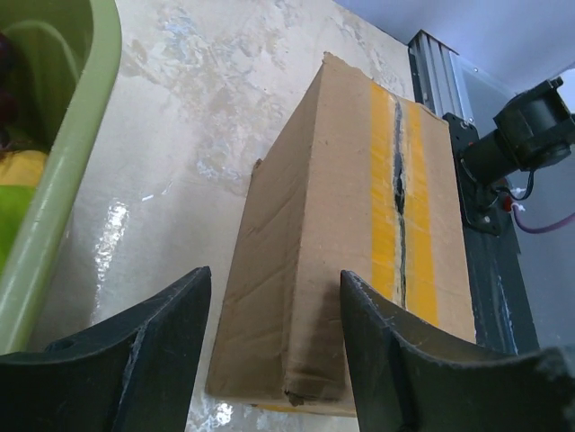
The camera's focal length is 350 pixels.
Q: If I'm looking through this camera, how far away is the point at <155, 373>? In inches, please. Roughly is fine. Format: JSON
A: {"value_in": 3}
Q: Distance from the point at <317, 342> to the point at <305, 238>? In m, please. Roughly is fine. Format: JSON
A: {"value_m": 0.05}
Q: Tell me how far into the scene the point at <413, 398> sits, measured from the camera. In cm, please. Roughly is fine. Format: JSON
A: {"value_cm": 6}
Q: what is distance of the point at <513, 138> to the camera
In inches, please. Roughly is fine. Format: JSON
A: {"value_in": 17}
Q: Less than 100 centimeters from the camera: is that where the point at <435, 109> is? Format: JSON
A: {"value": true}
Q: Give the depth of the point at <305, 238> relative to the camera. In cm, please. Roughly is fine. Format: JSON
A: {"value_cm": 16}
